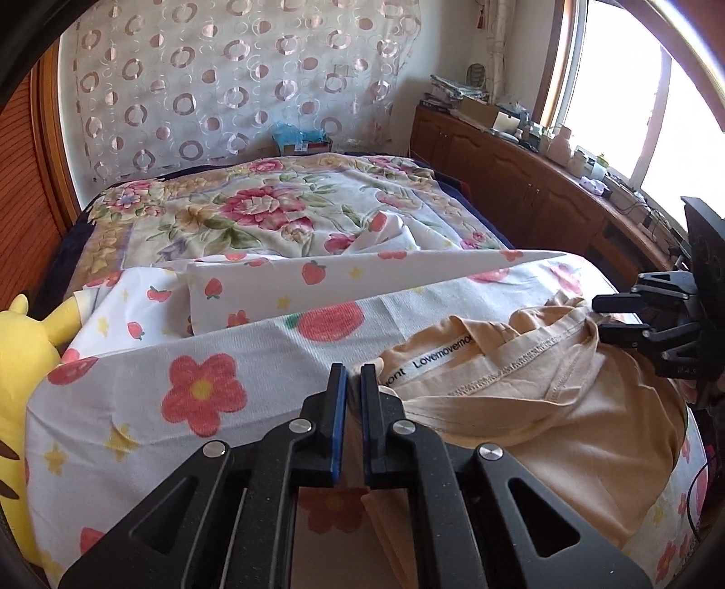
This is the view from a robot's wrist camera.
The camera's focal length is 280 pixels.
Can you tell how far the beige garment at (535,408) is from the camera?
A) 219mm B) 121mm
B
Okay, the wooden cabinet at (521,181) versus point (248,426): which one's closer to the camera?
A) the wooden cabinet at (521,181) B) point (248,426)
B
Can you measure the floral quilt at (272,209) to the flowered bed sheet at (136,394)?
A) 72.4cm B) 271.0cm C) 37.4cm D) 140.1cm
A
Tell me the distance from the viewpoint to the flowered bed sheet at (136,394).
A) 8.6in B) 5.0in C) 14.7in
B
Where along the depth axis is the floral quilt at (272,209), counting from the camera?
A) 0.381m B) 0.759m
B
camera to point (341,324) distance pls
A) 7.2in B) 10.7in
A
